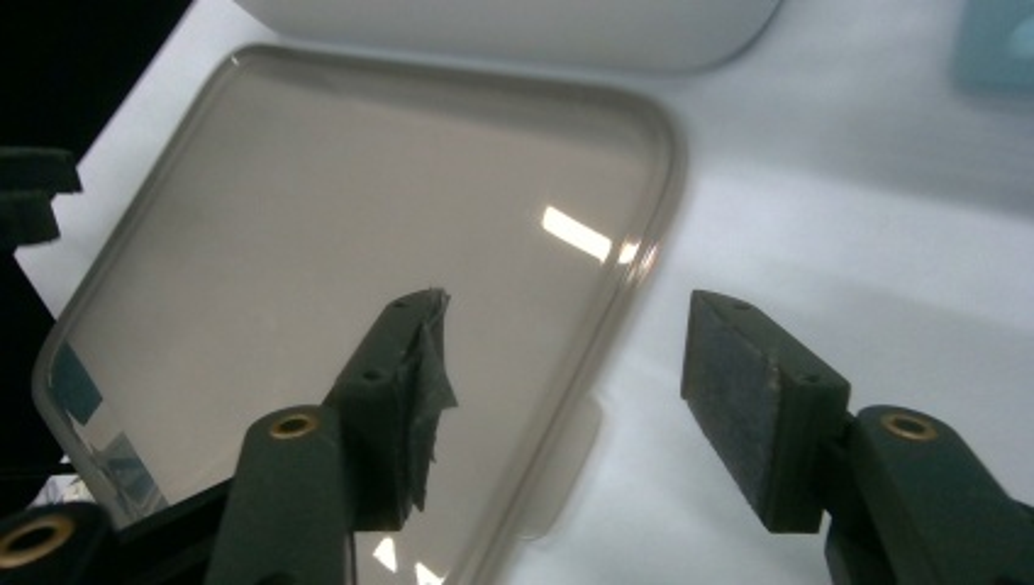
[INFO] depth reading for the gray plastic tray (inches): 9.8
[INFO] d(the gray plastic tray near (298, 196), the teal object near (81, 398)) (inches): 6.4
